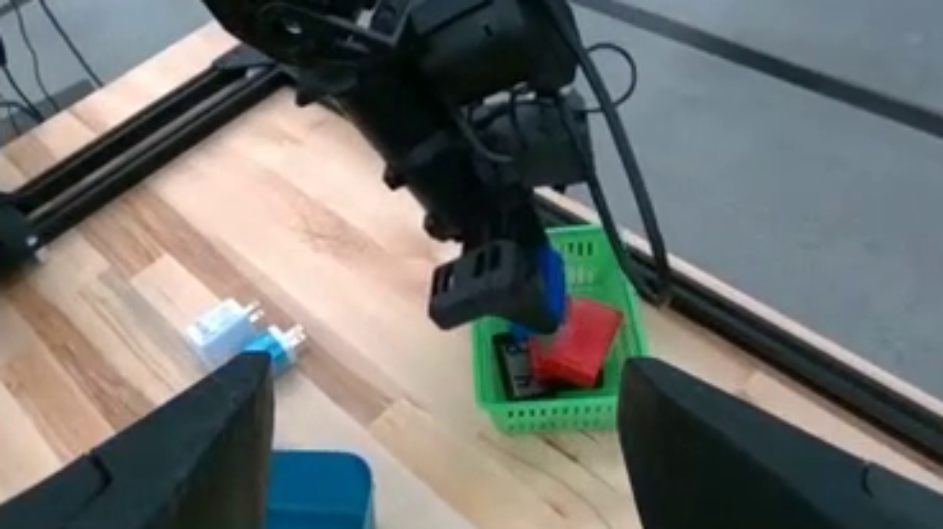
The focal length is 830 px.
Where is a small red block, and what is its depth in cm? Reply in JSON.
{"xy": [566, 353], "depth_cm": 56.2}
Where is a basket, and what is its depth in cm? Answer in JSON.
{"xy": [578, 410], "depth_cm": 53.7}
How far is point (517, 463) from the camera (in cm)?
56.3
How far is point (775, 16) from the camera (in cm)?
231.7
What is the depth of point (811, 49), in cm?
219.9
